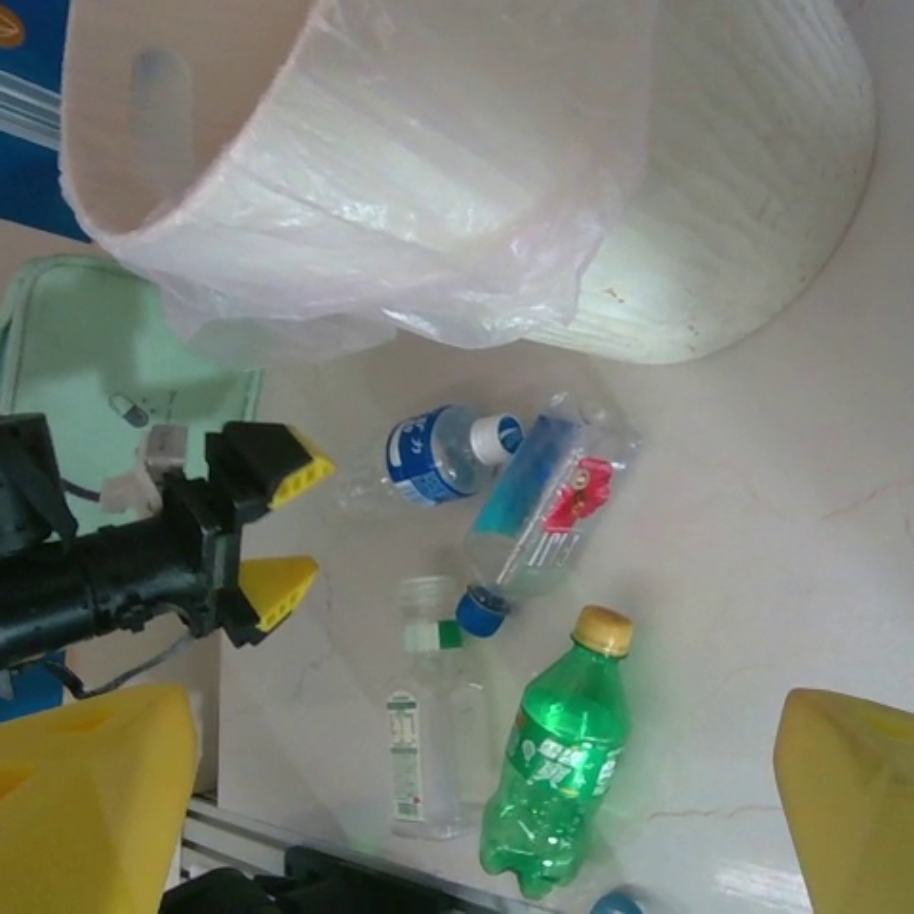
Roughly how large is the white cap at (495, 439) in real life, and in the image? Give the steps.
Real size ≈ 3.4 cm
Edges: (471, 439), (522, 439)
Apparent size = 522 - 471 = 51 px
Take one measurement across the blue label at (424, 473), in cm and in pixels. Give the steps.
Real size ≈ 5.9 cm
Edges: (413, 418), (430, 504)
Apparent size = √((430 - 413)² + (504 - 418)²) = 88 px
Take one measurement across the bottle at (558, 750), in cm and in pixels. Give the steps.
Real size ≈ 5.8 cm
Edges: (510, 734), (615, 769)
Apparent size = √((615 - 510)² + (769 - 734)²) = 111 px
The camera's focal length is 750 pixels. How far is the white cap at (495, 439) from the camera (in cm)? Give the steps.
Distance from the camera = focal length × real size / apparent size = 750 × 3.4 / 51 = 50.0 cm
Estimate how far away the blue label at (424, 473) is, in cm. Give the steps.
Distance from the camera = focal length × real size / apparent size = 750 × 5.9 / 88 = 50.3 cm
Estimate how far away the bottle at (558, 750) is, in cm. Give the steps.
Distance from the camera = focal length × real size / apparent size = 750 × 5.8 / 111 = 39.2 cm
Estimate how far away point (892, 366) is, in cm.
34.9
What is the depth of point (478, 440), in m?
0.481
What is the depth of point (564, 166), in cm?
22.0
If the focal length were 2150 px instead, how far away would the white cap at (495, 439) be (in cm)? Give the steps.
Distance from the camera = focal length × real size / apparent size = 2150 × 3.4 / 51 = 143.3 cm
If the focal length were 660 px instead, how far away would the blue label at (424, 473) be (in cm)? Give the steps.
Distance from the camera = focal length × real size / apparent size = 660 × 5.9 / 88 = 44.3 cm
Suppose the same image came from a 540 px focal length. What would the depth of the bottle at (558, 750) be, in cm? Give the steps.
Distance from the camera = focal length × real size / apparent size = 540 × 5.8 / 111 = 28.2 cm
